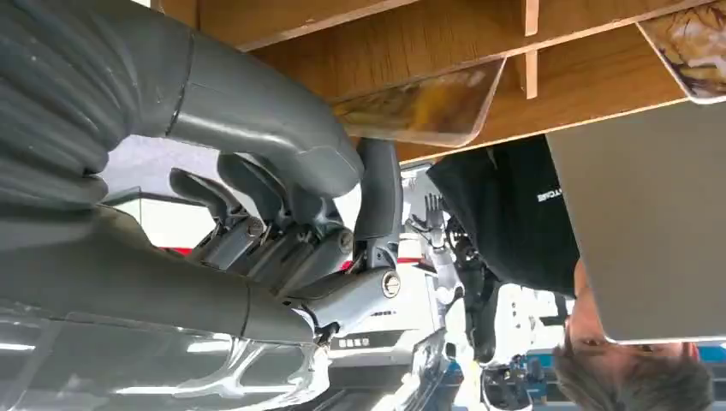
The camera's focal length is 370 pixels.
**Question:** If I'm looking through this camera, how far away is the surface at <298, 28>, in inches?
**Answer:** 4.3 inches

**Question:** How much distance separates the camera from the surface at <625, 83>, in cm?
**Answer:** 13.3 centimetres

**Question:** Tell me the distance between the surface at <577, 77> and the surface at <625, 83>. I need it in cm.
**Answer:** 1.6 centimetres

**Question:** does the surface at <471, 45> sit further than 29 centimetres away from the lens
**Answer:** no

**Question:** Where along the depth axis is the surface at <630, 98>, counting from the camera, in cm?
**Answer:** 13.2 centimetres

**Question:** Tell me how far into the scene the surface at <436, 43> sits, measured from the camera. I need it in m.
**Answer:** 0.125 metres

